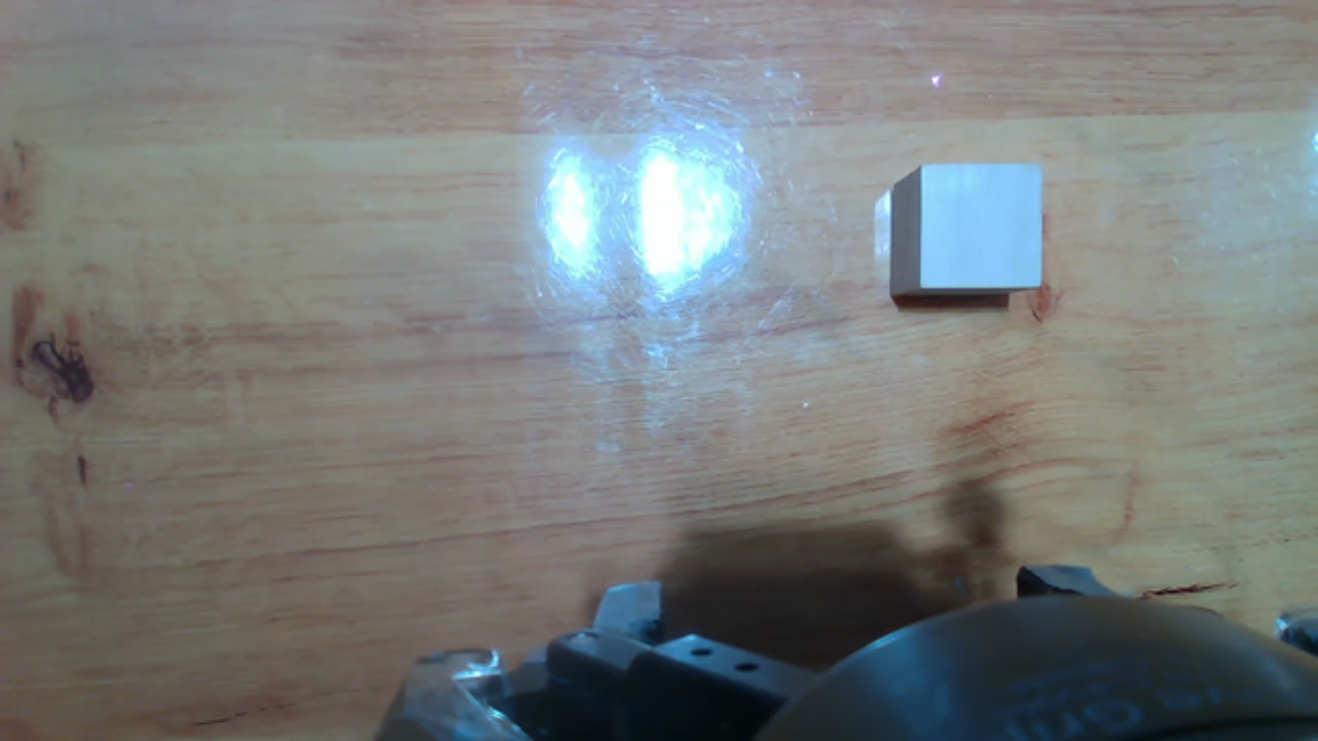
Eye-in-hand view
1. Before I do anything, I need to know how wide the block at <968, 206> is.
Probably around 6.0 centimetres.
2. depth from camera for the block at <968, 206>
Its depth is about 37.6 centimetres.
